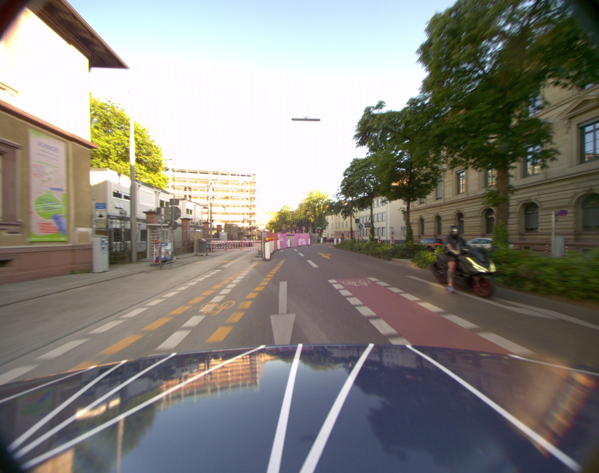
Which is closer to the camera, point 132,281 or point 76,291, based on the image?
point 76,291

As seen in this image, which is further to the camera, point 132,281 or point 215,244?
point 215,244

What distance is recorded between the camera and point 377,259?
43.9 ft

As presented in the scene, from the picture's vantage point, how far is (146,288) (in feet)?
23.5

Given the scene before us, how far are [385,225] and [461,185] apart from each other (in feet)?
75.2

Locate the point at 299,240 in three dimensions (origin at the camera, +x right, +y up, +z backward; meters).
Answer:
(-0.25, -0.30, -33.04)

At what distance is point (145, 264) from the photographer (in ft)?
42.3

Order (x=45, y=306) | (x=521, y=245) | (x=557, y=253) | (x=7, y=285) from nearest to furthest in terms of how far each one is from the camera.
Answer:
1. (x=45, y=306)
2. (x=7, y=285)
3. (x=557, y=253)
4. (x=521, y=245)

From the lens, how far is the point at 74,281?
8.03m

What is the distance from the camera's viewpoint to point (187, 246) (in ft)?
65.6

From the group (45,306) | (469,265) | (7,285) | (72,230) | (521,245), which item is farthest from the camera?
(521,245)

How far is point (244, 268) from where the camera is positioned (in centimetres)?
1135

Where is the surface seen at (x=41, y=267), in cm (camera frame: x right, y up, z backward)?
(-953, -106, -772)

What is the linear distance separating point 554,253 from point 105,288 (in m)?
23.8

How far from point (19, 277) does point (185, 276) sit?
16.1 ft

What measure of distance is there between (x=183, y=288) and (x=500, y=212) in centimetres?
1205

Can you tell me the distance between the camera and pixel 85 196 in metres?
9.49

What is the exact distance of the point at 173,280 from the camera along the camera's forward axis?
8657 millimetres

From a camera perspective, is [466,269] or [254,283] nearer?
[466,269]

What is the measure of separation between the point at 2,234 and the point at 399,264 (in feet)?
51.3

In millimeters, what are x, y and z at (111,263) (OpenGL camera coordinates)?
(-10439, -1351, -11614)

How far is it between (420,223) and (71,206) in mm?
35860

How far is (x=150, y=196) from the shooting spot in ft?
54.8
